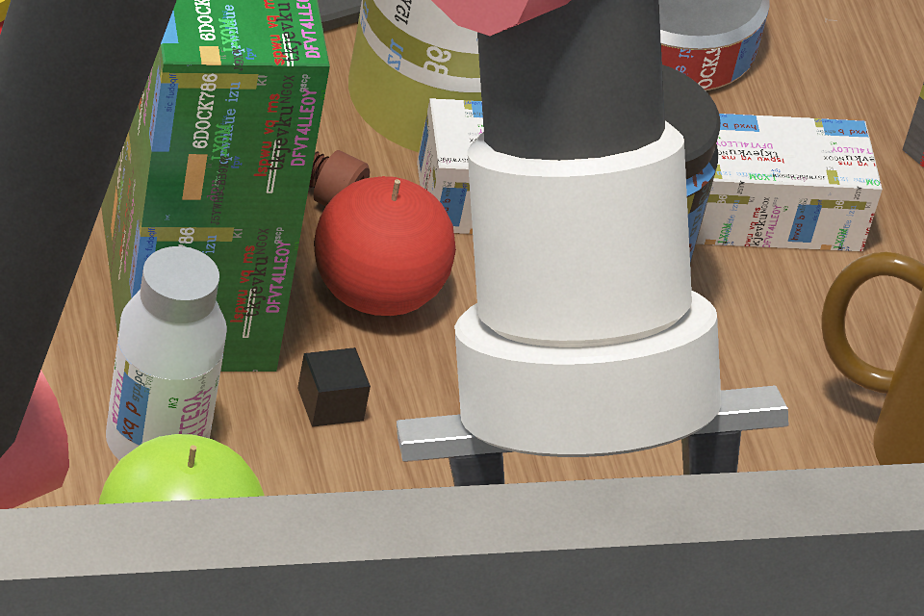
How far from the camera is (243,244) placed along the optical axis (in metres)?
1.57

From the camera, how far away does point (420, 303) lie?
5.402 feet

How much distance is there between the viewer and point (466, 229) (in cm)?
170.6

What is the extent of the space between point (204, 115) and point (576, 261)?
1.653 ft

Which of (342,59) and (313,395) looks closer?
(313,395)

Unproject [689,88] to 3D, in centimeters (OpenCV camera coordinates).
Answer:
(9.5, -9.2, 162.7)

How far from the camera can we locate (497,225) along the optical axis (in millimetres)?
1045

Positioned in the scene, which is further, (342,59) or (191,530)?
(342,59)

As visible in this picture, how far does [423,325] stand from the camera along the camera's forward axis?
1664 mm

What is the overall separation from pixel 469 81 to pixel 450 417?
63.7 cm

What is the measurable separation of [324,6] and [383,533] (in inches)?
37.59

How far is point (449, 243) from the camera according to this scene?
1.64m

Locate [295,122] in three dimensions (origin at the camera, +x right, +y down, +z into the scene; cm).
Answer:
(-6.6, -7.3, 153.0)

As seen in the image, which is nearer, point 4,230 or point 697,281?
point 4,230

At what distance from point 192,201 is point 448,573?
71.3 cm

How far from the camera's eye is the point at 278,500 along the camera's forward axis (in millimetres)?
854

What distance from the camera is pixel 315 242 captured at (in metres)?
1.65
